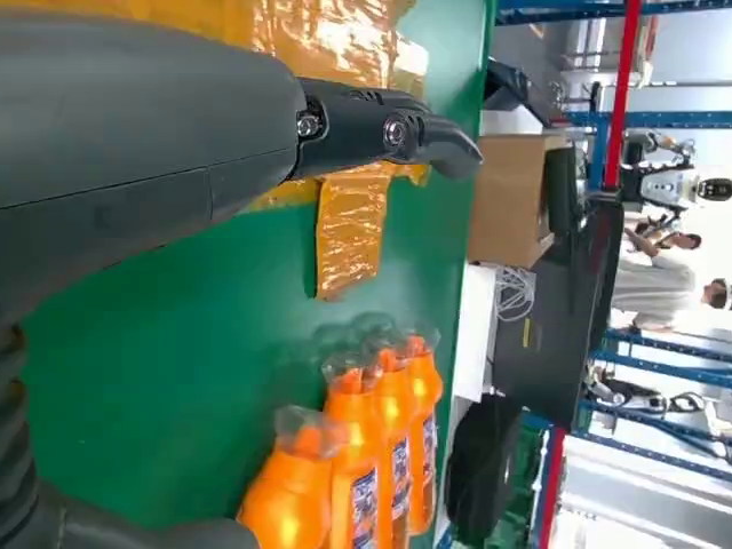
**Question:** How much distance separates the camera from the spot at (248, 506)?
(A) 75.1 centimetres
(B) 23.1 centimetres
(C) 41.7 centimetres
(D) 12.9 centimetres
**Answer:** C

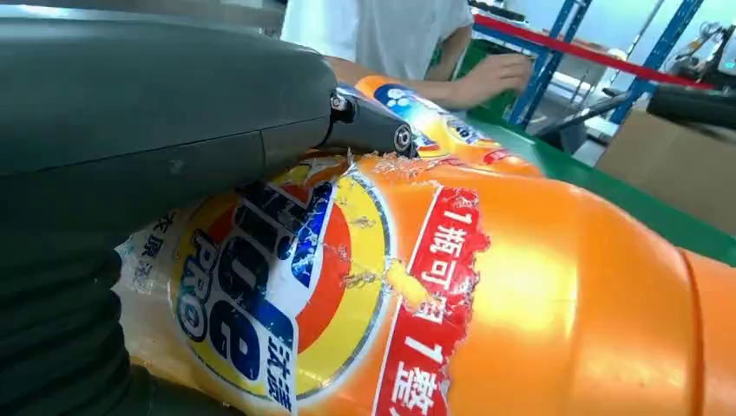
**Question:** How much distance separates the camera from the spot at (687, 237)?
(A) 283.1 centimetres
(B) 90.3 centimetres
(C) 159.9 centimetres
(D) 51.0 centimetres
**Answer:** D

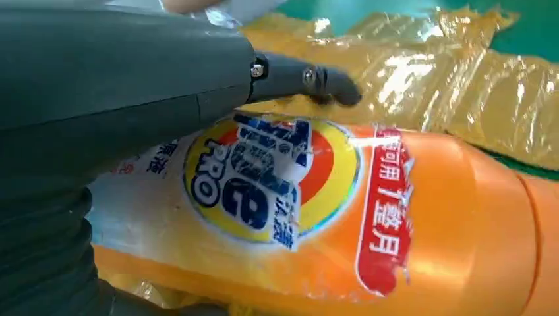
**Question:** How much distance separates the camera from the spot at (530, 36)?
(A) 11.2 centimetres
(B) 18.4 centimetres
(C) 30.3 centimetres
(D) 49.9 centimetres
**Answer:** C

